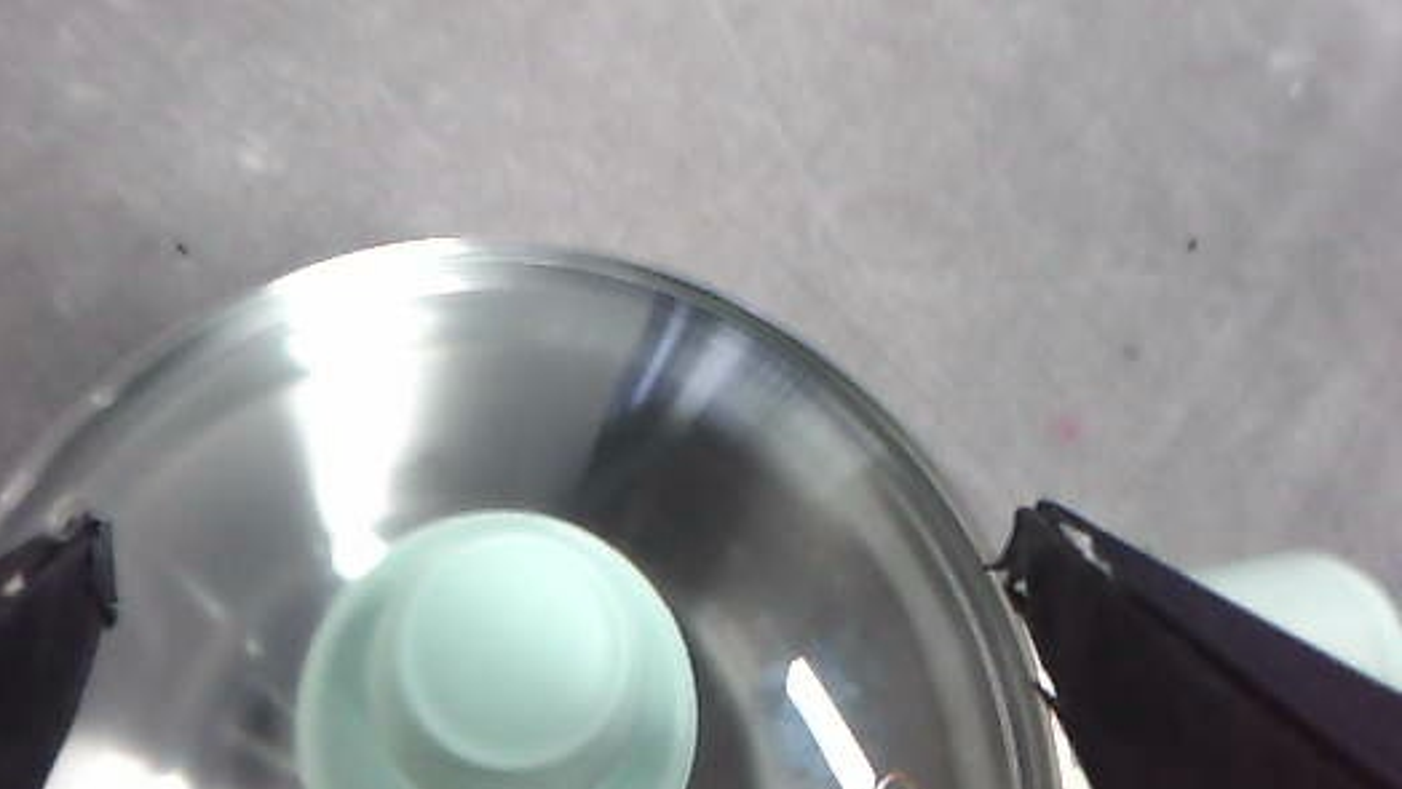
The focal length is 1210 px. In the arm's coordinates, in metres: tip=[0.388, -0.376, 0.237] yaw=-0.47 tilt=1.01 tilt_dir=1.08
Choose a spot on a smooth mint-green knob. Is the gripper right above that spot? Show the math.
Smooth mint-green knob: pixel (496, 715)
Spot straight below the gripper: (571, 608)
Offset right in the picture: about -0.008 m
Offset up in the picture: about -0.011 m
Picture right, in the arm's axes = (cos(yaw), sin(yaw)) = (cos(-0.47), sin(-0.47)) = (0.892, -0.453)
Picture up, in the arm's axes = (-sin(yaw), cos(yaw)) = (0.453, 0.892)
Move = offset right * picture right + offset up * picture up = -0.008 * (0.892, -0.453) + (-0.011) * (0.453, 0.892) = (-0.012, -0.006) m
Target = tip + move = (0.388, -0.376) + (-0.012, -0.006) = (0.376, -0.382) m
Distance to move = sqrt((-0.012)^2 + (-0.006)^2) = 0.013 m
Lined up (within 0.02 m)? 0.013 < 0.02, so yes
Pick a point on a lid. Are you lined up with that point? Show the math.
Lid: pixel (394, 389)
Spot straight below the gripper: (571, 608)
Offset right in the picture: about -0.027 m
Offset up in the picture: about 0.048 m
Picture right, in the arm's axes = (cos(yaw), sin(yaw)) = (cos(-0.47), sin(-0.47)) = (0.892, -0.453)
Picture up, in the arm's axes = (-sin(yaw), cos(yaw)) = (0.453, 0.892)
Move = offset right * picture right + offset up * picture up = -0.027 * (0.892, -0.453) + 0.048 * (0.453, 0.892) = (-0.002, 0.055) m
Target = tip + move = (0.388, -0.376) + (-0.002, 0.055) = (0.386, -0.321) m
Distance to move = sqrt((-0.002)^2 + 0.055^2) = 0.055 m
Lined up (within 0.02 m)? 0.055 >= 0.02, so no
